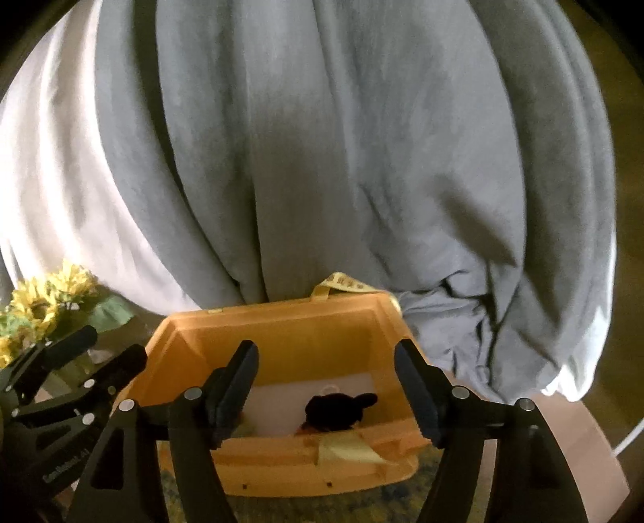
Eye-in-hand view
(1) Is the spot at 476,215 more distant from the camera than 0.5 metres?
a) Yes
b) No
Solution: b)
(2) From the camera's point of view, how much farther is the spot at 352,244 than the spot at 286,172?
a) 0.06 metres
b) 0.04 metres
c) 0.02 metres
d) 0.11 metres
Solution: a)
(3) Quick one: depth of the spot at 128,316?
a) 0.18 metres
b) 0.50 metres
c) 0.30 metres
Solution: c)
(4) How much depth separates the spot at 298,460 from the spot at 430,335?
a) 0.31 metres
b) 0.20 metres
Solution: b)
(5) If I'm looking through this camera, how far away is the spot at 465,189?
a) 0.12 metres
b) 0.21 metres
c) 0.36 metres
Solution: b)
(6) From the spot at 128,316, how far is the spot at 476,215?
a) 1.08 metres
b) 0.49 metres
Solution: b)
